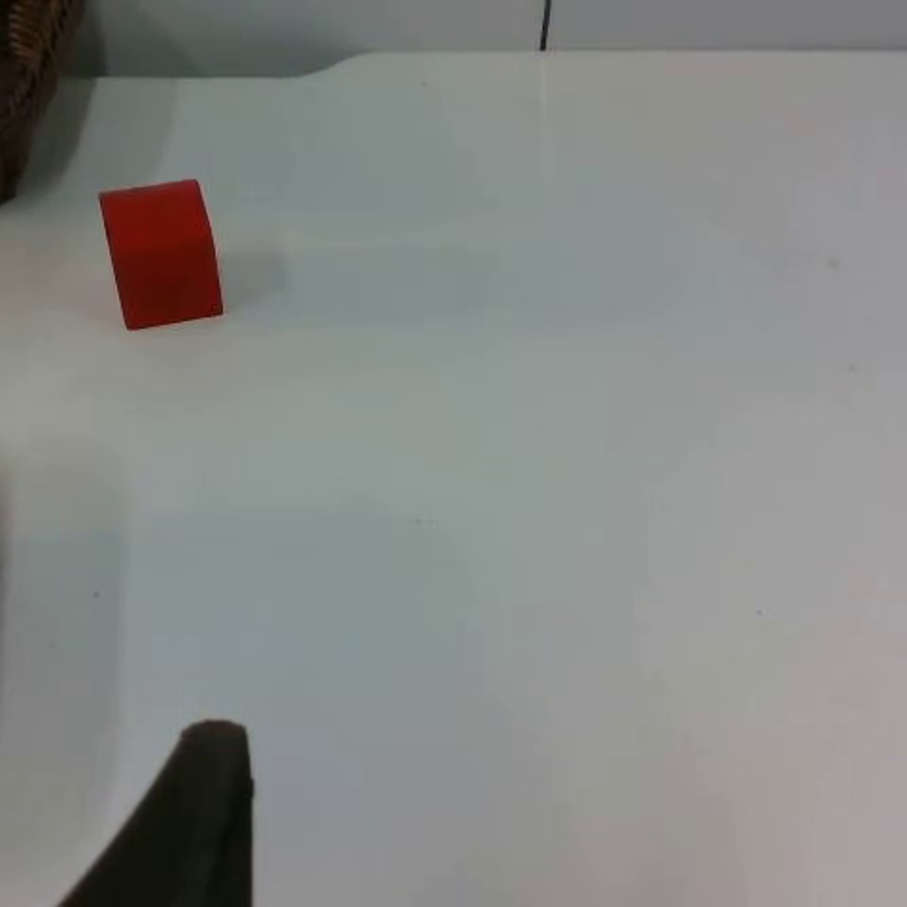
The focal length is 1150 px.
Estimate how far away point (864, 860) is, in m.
0.382
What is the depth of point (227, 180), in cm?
64.4
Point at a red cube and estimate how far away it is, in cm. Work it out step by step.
Location: (157, 225)
Edges: (150, 186), (174, 322)
Size in pixels = √((174 - 150)² + (322 - 186)²) = 138 px
Actual size ≈ 6.5 cm
Distance = focal length · actual size / size in pixels = 1150 · 6.5 / 138 = 54.2 cm
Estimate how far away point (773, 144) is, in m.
0.642
